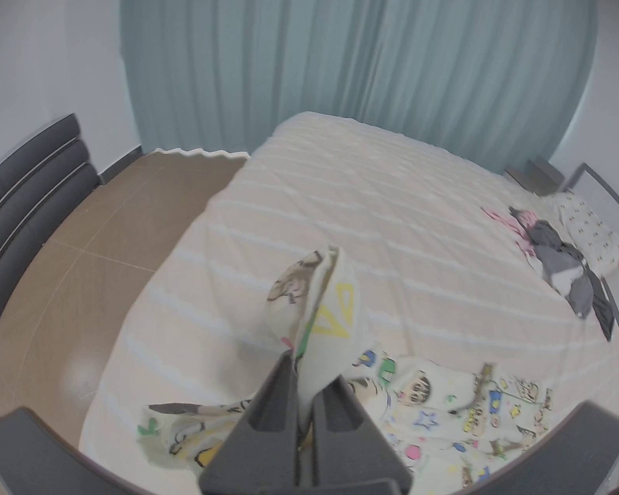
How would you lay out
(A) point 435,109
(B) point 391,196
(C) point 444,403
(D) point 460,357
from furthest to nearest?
(A) point 435,109, (B) point 391,196, (D) point 460,357, (C) point 444,403

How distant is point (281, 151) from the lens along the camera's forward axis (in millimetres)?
576

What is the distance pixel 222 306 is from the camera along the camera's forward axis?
0.805ft

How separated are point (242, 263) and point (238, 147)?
1.347m

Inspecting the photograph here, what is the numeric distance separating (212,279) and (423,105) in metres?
1.427

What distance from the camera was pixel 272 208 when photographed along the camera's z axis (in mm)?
390

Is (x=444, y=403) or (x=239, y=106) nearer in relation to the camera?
(x=444, y=403)

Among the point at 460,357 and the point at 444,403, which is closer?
the point at 444,403

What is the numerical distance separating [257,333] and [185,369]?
96 millimetres

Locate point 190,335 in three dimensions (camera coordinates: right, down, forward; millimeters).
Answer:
(-144, 108, 214)

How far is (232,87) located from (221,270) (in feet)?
4.338

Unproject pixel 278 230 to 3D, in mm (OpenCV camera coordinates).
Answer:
(-55, -31, 353)

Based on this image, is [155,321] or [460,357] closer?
[155,321]

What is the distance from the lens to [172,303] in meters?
0.234

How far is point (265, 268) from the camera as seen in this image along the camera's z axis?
0.296 m

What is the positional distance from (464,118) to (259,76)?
131.6cm

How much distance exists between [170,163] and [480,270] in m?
1.806

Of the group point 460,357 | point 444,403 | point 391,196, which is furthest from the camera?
point 391,196

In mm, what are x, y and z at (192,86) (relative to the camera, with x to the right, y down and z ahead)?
(-754, -1053, 981)

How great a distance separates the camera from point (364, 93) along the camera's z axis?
0.978m

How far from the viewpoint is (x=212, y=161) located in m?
1.332

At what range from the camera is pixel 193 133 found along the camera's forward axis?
4.088 feet

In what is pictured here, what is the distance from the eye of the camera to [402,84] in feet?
2.994
